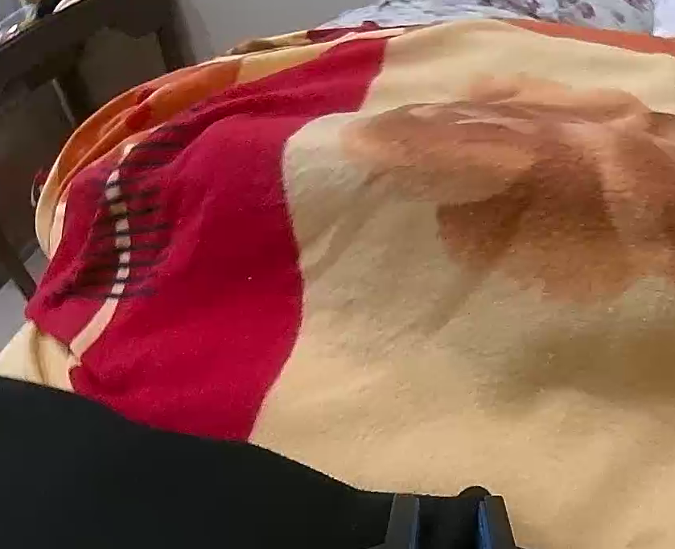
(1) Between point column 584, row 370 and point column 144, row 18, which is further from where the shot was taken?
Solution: Point column 144, row 18 is more distant.
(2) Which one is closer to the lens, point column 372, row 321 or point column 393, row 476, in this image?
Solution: Going with point column 393, row 476.
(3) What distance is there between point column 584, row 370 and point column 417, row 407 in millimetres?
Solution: It comes to 52 mm.
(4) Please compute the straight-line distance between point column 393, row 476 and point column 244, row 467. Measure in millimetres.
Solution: 44 mm or so.
